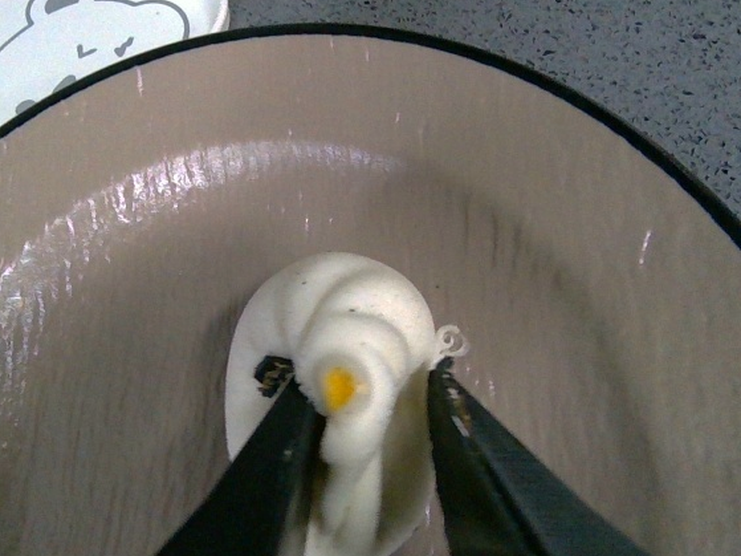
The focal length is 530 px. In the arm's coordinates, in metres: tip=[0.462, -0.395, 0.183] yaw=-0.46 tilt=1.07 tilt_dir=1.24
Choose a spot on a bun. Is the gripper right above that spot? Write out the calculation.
Bun: pixel (343, 345)
Spot straight below the gripper: (362, 386)
Gap right in the image ≈ 0.000 m
Gap up in the image ≈ -0.001 m
Image right, in the arm's axes = (cos(yaw), sin(yaw)) = (cos(-0.46), sin(-0.46)) = (0.896, -0.444)
Image up, in the arm's axes = (-sin(yaw), cos(yaw)) = (0.444, 0.896)
Move = gap right × image right + gap up × image up = 0.000 × (0.896, -0.444) + (-0.001) × (0.444, 0.896) = (0.000, -0.001) m
Goal = tip + move = (0.462, -0.395) + (0.000, -0.001) = (0.462, -0.396) m
Distance to move = √(0.000² + (-0.001)²) = 0.001 m
Lined up (within 0.02 m)? 0.001 < 0.02, so yes
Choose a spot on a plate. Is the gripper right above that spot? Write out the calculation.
Plate: pixel (93, 280)
Spot straight below the gripper: (362, 386)
Gap right in the image ≈ -0.075 m
Gap up in the image ≈ 0.039 m
Image right, in the arm's axes = (cos(yaw), sin(yaw)) = (cos(-0.46), sin(-0.46)) = (0.896, -0.444)
Image up, in the arm's axes = (-sin(yaw), cos(yaw)) = (0.444, 0.896)
Move = gap right × image right + gap up × image up = -0.075 × (0.896, -0.444) + 0.039 × (0.444, 0.896) = (-0.050, 0.068) m
Goal = tip + move = (0.462, -0.395) + (-0.050, 0.068) = (0.412, -0.327) m
Distance to move = √((-0.050)² + 0.068²) = 0.084 m
Lined up (within 0.02 m)? 0.084 ≥ 0.02, so no
